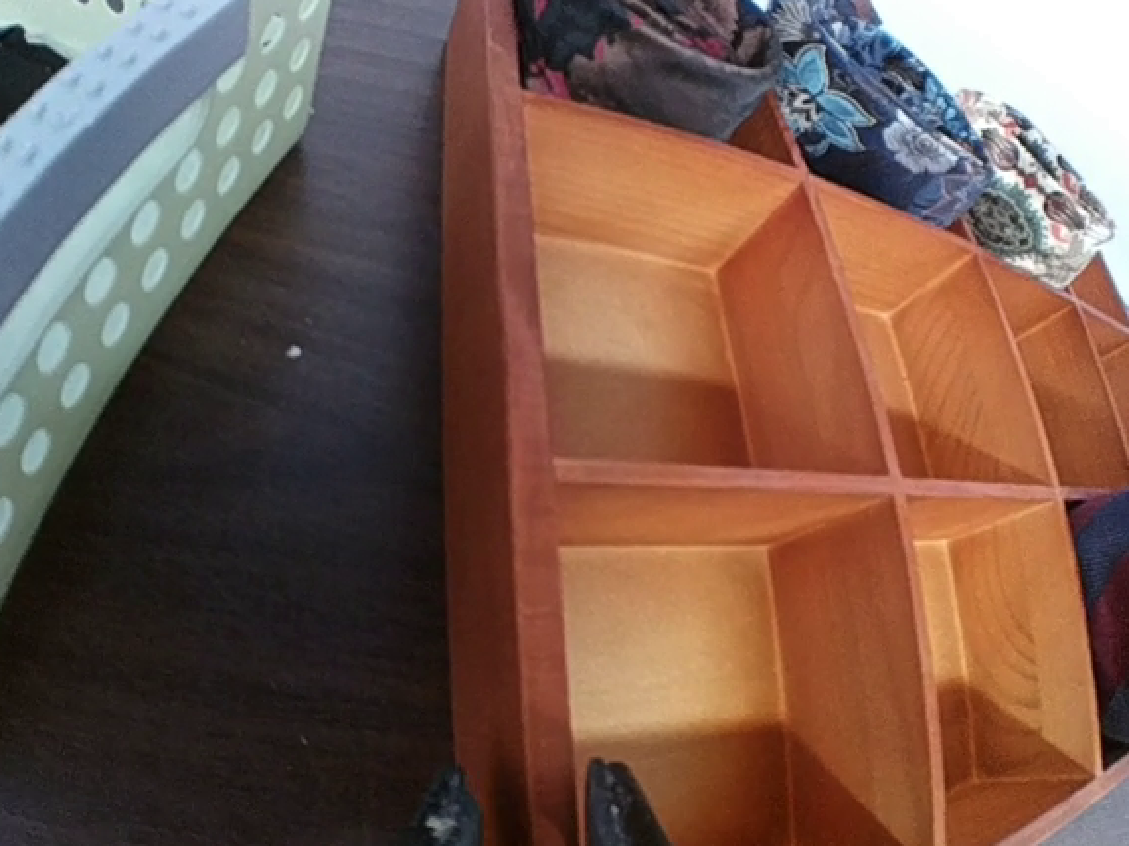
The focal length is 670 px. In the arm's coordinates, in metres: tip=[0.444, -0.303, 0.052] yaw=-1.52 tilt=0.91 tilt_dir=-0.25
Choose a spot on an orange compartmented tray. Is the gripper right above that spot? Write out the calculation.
Orange compartmented tray: at (774, 439)
Where the gripper would land: (532, 789)
Offset right in the image ≈ 0.073 m
Offset up in the image ≈ 0.079 m
Image right, in the arm's axes = (cos(yaw), sin(yaw)) = (cos(-1.52), sin(-1.52)) = (0.051, -0.999)
Image up, in the arm's axes = (-sin(yaw), cos(yaw)) = (0.999, 0.051)
Move = offset right × image right + offset up × image up = 0.073 × (0.051, -0.999) + 0.079 × (0.999, 0.051) = (0.083, -0.069) m
New position = tip + move = (0.444, -0.303) + (0.083, -0.069) = (0.527, -0.372) m
Distance to move = √(0.083² + (-0.069)²) = 0.108 m
Lined up (within 0.02 m)? 0.108 ≥ 0.02, so no
